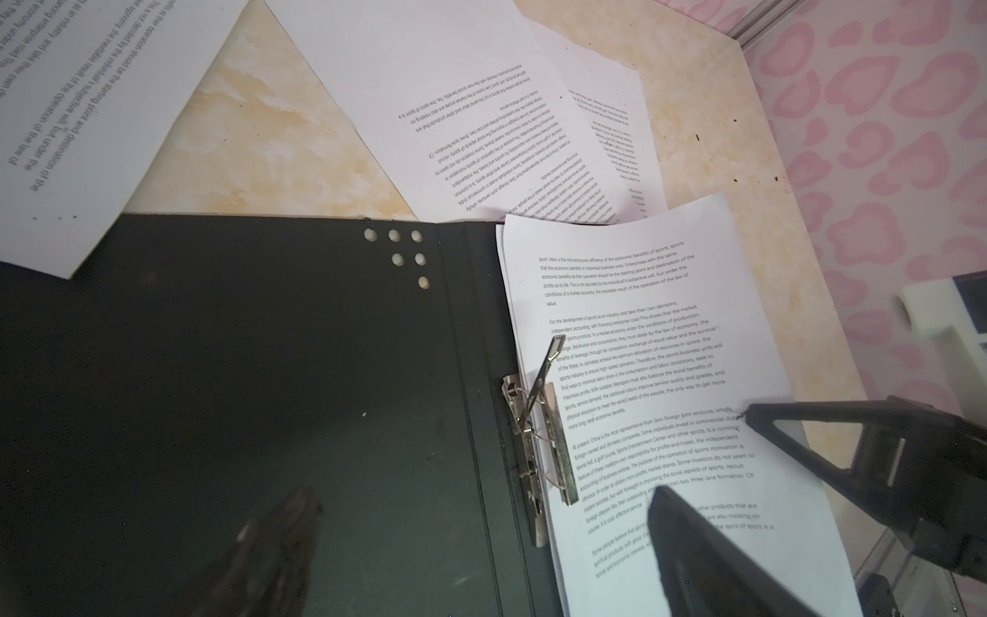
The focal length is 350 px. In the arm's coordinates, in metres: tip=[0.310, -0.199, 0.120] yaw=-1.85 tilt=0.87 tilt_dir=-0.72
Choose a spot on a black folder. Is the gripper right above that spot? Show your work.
Black folder: pixel (238, 363)
Going straight down, the gripper lands at: (384, 466)
Offset right in the picture ≈ -0.074 m
Offset up in the picture ≈ 0.047 m
Picture right, in the arm's axes = (cos(yaw), sin(yaw)) = (cos(-1.85), sin(-1.85)) = (-0.276, -0.961)
Picture up, in the arm's axes = (-sin(yaw), cos(yaw)) = (0.961, -0.276)
Move = offset right × picture right + offset up × picture up = -0.074 × (-0.276, -0.961) + 0.047 × (0.961, -0.276) = (0.066, 0.058) m
New position = tip + move = (0.310, -0.199) + (0.066, 0.058) = (0.376, -0.141) m
Distance to move = √(0.066² + 0.058²) = 0.088 m
Lined up (within 0.02 m)? 0.088 ≥ 0.02, so no
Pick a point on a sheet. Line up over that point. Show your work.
Sheet: pixel (437, 73)
Going straight down, the gripper lands at: (384, 466)
Offset right in the picture ≈ 0.018 m
Offset up in the picture ≈ 0.262 m
Picture right, in the arm's axes = (cos(yaw), sin(yaw)) = (cos(-1.85), sin(-1.85)) = (-0.276, -0.961)
Picture up, in the arm's axes = (-sin(yaw), cos(yaw)) = (0.961, -0.276)
Move = offset right × picture right + offset up × picture up = 0.018 × (-0.276, -0.961) + 0.262 × (0.961, -0.276) = (0.247, -0.090) m
New position = tip + move = (0.310, -0.199) + (0.247, -0.090) = (0.557, -0.289) m
Distance to move = √(0.247² + (-0.090)²) = 0.263 m
Lined up already (within 0.02 m)? 0.263 ≥ 0.02, so no
